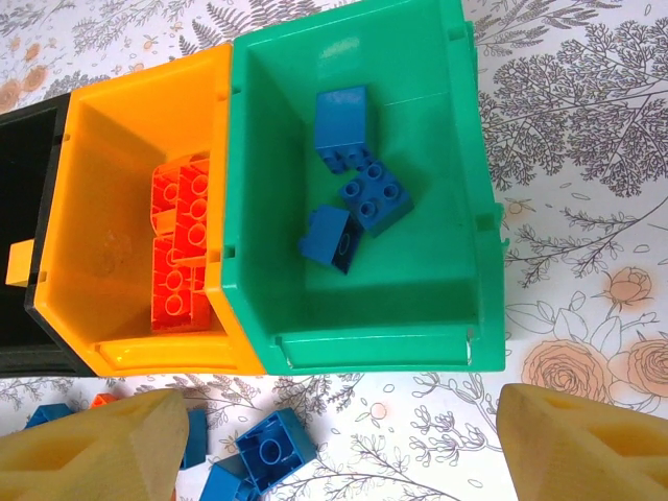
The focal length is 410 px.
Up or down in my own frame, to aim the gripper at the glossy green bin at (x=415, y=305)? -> down
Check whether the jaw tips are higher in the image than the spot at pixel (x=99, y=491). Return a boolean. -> true
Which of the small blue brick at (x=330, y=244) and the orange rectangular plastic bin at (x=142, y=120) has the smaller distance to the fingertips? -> small blue brick
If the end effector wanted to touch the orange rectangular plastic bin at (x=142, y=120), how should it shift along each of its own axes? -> left 13.1 cm, up 3.5 cm and forward 21.6 cm
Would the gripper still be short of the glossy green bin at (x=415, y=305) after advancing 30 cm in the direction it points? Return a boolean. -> false
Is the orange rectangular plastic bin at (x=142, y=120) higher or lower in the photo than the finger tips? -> higher
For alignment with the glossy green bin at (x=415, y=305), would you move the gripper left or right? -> right
